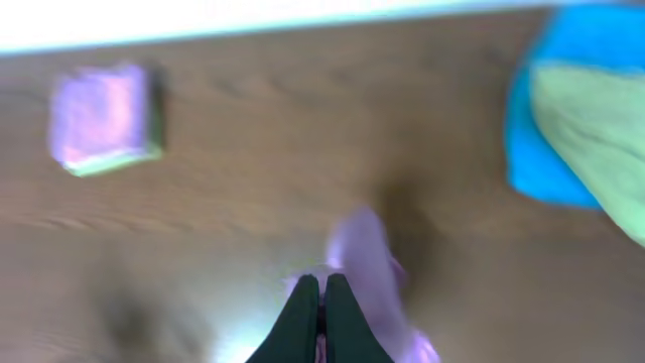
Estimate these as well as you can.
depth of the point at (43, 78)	63.2 centimetres
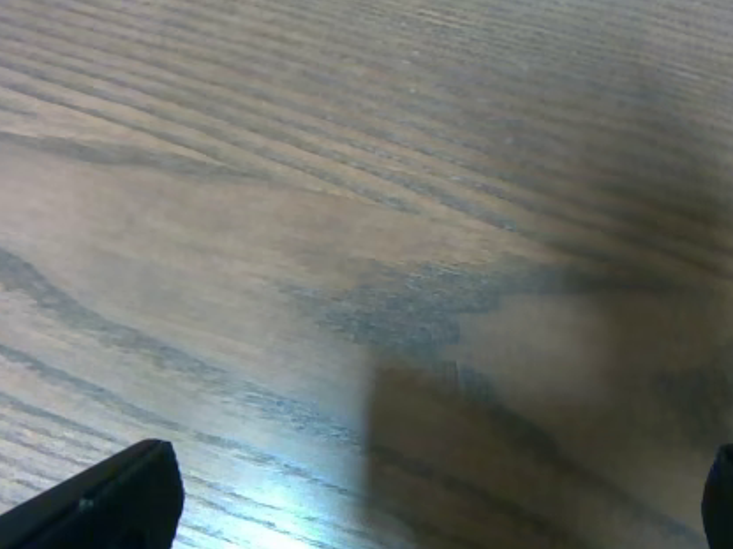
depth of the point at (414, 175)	19.8 centimetres
